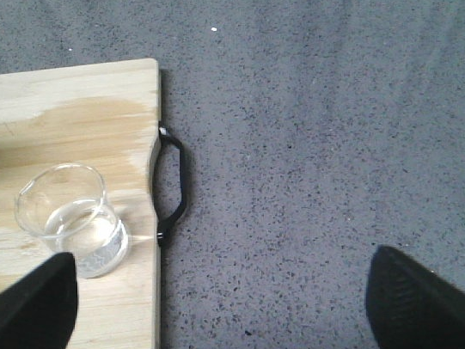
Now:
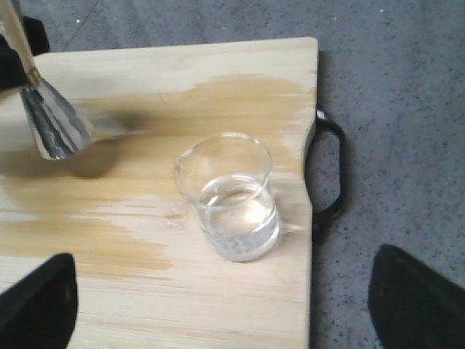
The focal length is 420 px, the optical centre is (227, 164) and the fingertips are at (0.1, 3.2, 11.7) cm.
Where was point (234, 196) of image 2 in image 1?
[83, 218]
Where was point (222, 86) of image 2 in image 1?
[69, 111]
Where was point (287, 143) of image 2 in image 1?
[133, 161]
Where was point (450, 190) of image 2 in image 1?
[268, 185]
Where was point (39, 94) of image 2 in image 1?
out of view
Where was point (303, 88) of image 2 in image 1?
[146, 108]
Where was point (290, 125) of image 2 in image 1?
[136, 143]
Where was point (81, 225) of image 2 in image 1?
out of view
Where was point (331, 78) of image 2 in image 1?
[173, 95]
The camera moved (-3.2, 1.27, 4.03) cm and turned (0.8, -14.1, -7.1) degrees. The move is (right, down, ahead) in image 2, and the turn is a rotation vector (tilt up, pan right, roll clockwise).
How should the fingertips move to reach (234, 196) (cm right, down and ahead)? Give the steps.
Same point in image 1: (83, 218)
Lens distortion: small
Without the rotation = (83, 218) rotated by (-0.8, 14.1, 7.1) degrees = (186, 210)
Disparity in x = 186 − 234 = -48 px
Pixels from centre = 186 − 227 = -41 px
Depth = (focal length × move right − pixels from centre × move ahead) / disparity = (420 × (-3.2) − (-41) × 4.03) / (-48) = (-1344 − (-165.23)) / (-48) = -1178.77 / (-48) = 24.6 cm
Right of the camera = (x − centre x) × depth / focal length = (234 − 227) × 24.6 / 420 = 0.4 cm
Down from the camera = (y − centre y) × depth / focal length = (196 − 164) × 24.6 / 420 = 1.9 cm
From the fingertips = (right, down, depth) − fingertips = (0.4, 1.9, 24.6) − (0.1, 3.2, 11.7) = (0.3, -1.3, 12.9) cm
Between the fingers? no
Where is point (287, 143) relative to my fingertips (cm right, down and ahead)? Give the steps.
Same point in image 1: (133, 161)
Lens distortion: small
Without the rotation = (133, 161) rotated by (-0.8, 14.1, 7.1) degrees = (238, 162)
Disparity in x = 238 − 287 = -49 px
Pixels from centre = 238 − 227 = 11 px
Depth = (focal length × move right − pixels from centre × move ahead) / disparity = (420 × (-3.2) − 11 × 4.03) / (-49) = (-1344 − 44.33) / (-49) = -1388.33 / (-49) = 28.3 cm
Right of the camera = (x − centre x) × depth / focal length = (287 − 227) × 28.3 / 420 = 4.0 cm
Down from the camera = (y − centre y) × depth / focal length = (143 − 164) × 28.3 / 420 = -1.4 cm
From the fingertips = (right, down, depth) − fingertips = (4.0, -1.4, 28.3) − (0.1, 3.2, 11.7) = (3.9, -4.6, 16.6) cm
Between the fingers? no
